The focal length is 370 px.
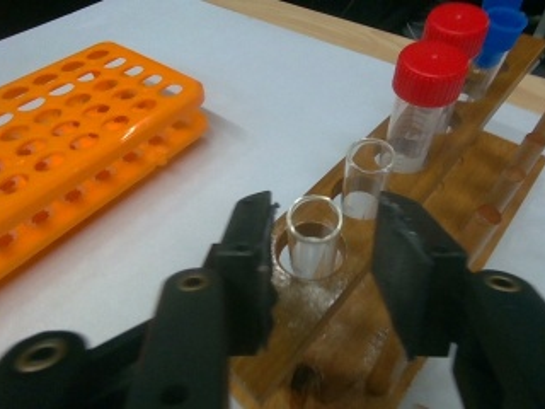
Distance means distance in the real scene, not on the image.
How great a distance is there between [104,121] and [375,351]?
21.0cm

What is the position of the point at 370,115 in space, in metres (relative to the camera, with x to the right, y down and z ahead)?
(0.082, -0.074, 0.305)

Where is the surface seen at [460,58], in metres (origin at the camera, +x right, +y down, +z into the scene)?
(0.056, -0.043, 0.107)

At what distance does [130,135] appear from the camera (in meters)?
0.232

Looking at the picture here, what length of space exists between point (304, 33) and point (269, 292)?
0.433 m

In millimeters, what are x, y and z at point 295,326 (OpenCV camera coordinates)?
(7, 35, 106)

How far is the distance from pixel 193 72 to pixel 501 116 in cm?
28.1

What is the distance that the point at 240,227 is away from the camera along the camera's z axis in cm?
8.5

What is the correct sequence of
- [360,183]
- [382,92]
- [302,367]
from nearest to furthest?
[360,183]
[302,367]
[382,92]

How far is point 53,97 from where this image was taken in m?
0.263

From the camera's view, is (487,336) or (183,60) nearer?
(487,336)

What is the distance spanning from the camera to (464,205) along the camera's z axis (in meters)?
0.218

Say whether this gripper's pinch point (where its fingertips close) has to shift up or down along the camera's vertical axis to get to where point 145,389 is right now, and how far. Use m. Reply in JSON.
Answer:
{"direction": "down", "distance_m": 0.017}

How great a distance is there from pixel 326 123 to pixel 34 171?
20.4 centimetres

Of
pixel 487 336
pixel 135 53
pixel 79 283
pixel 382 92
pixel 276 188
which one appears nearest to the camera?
pixel 487 336

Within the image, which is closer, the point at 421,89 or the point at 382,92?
the point at 421,89

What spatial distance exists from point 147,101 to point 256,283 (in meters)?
0.216

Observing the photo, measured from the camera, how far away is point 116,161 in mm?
233

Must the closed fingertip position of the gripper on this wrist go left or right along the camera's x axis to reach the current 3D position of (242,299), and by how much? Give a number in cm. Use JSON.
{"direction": "left", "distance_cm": 1.9}

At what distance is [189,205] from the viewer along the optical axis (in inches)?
9.97

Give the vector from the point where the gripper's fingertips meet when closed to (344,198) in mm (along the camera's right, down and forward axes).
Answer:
(9, -8, 3)

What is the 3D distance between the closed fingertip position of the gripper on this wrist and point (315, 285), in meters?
0.019

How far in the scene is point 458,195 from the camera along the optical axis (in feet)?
0.732

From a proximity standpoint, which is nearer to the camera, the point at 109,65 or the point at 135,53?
the point at 135,53

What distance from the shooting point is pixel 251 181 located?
0.264 meters

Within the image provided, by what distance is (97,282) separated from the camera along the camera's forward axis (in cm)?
22.0
